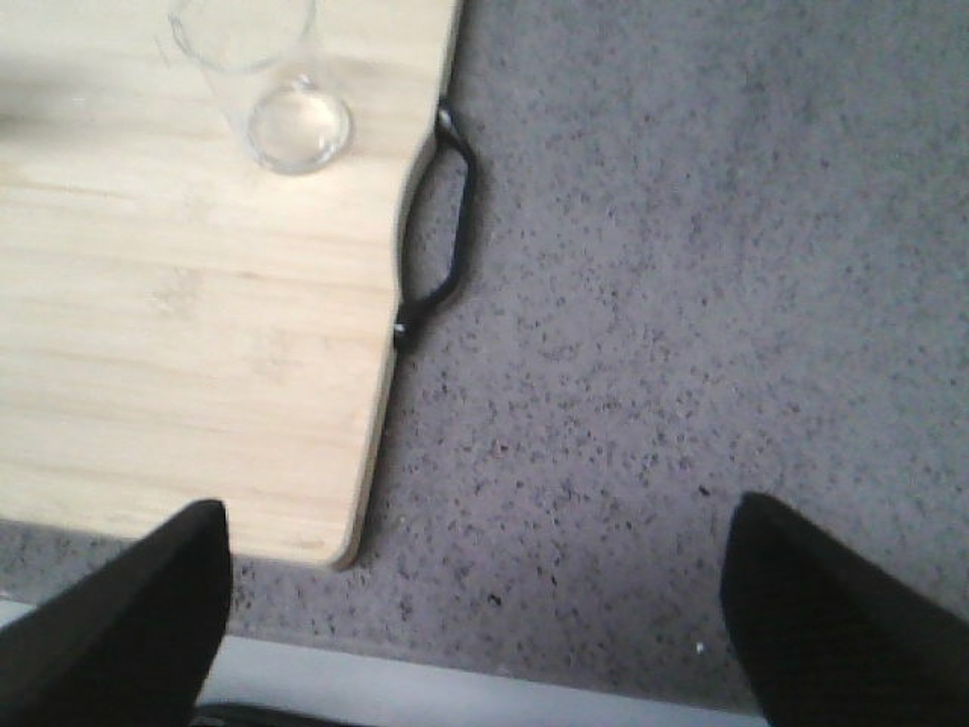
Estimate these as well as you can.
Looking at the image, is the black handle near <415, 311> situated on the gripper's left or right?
left

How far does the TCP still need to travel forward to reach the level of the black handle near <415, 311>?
168 mm

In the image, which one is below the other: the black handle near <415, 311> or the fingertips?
the fingertips

